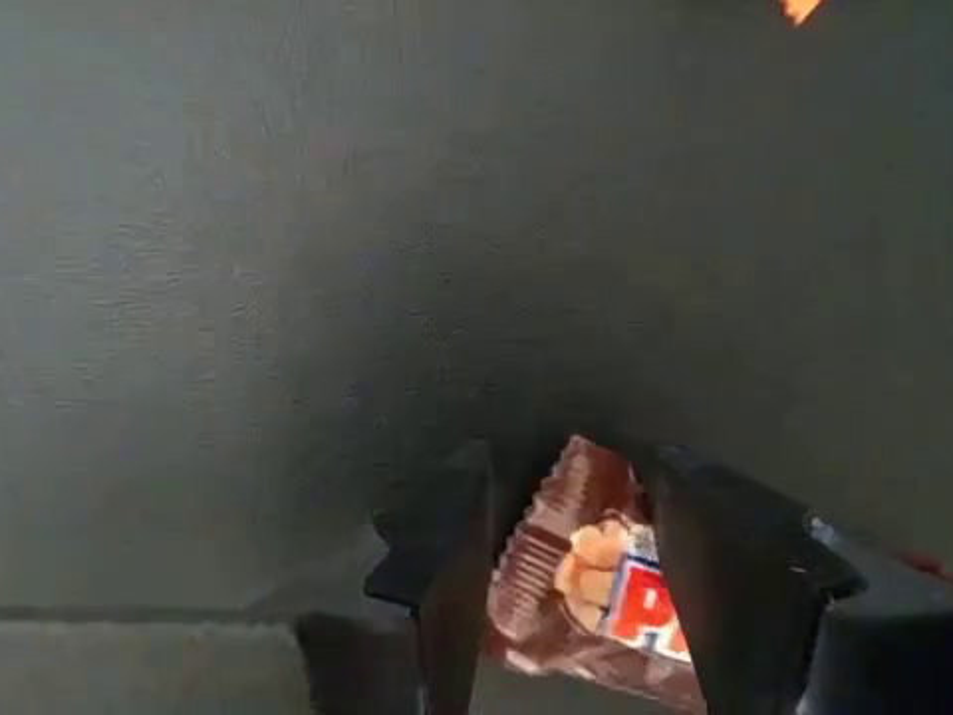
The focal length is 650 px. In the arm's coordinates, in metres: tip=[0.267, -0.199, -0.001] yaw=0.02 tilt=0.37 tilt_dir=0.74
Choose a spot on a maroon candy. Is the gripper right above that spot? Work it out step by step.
Maroon candy: at (590, 582)
Spot straight below the gripper: (565, 476)
Gap right in the image ~ 0.001 m
Gap up in the image ~ -0.014 m
Image right, in the arm's axes = (cos(yaw), sin(yaw)) = (cos(0.02), sin(0.02)) = (1.000, 0.020)
Image up, in the arm's axes = (-sin(yaw), cos(yaw)) = (-0.020, 1.000)
Move = gap right * image right + gap up * image up = 0.001 * (1.000, 0.020) + (-0.014) * (-0.020, 1.000) = (0.001, -0.014) m
New position = tip + move = (0.267, -0.199) + (0.001, -0.014) = (0.268, -0.213) m
Length of the move = sqrt(0.001**2 + (-0.014)**2) = 0.014 m
Lined up (within 0.02 m)? 0.014 < 0.02, so yes
